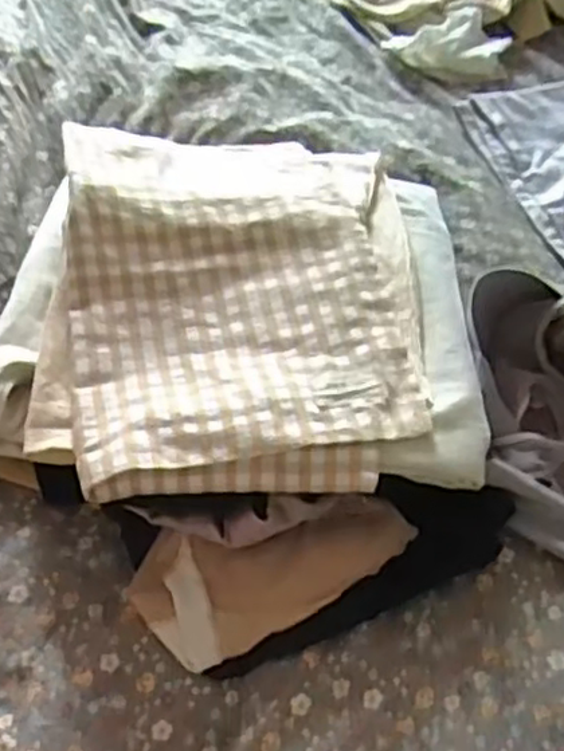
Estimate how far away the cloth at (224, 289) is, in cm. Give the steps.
Edge pixels: (246, 145), (246, 491)
Physical size ≈ 24.9 cm
Size in the image = 491 − 145 = 346 px
Focal length ≈ 860 px
Distance from the camera = focal length × physical size ÷ size in the image = 860 × 24.9 ÷ 346 = 61.9 cm
